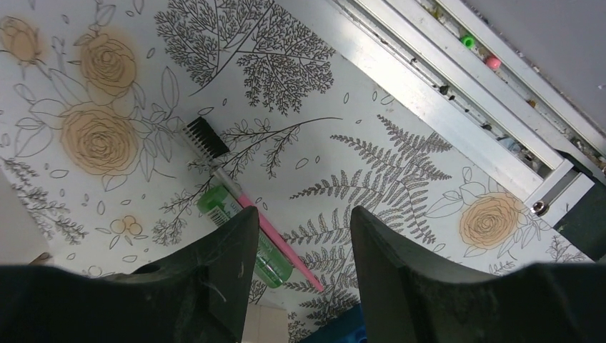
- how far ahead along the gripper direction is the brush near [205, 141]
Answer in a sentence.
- Only counting the approach direction, the brush near [205, 141] is forward of the fingertip plane by 39 millimetres.
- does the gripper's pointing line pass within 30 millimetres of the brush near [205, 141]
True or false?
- false
